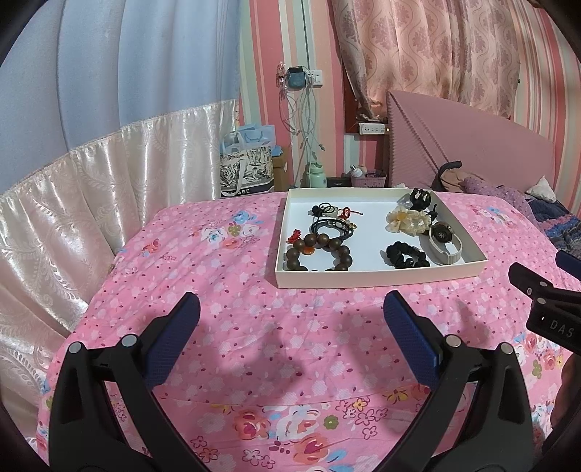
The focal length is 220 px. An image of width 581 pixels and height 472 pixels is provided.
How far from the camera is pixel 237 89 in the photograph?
0.983m

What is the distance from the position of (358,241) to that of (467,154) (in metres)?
1.227

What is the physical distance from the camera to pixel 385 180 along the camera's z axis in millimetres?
1141

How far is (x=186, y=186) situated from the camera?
625 mm

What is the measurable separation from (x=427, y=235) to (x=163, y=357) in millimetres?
421

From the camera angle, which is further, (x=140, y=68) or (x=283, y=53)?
(x=283, y=53)

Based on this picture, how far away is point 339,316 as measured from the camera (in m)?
0.250

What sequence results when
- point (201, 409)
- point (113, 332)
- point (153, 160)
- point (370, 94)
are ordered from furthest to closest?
point (370, 94), point (153, 160), point (113, 332), point (201, 409)

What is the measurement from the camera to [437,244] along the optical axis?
33.4 cm

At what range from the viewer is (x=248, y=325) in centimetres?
24.7

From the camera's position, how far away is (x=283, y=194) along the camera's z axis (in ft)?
1.711

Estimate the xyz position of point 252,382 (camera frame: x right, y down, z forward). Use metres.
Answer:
(-0.038, 0.153, 0.187)

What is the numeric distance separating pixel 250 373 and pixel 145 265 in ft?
0.873

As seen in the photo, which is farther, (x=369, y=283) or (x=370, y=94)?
(x=370, y=94)

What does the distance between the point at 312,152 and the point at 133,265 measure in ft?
3.452

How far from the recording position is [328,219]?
425 mm

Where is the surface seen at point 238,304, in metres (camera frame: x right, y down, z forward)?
(-0.066, 0.094, 0.275)
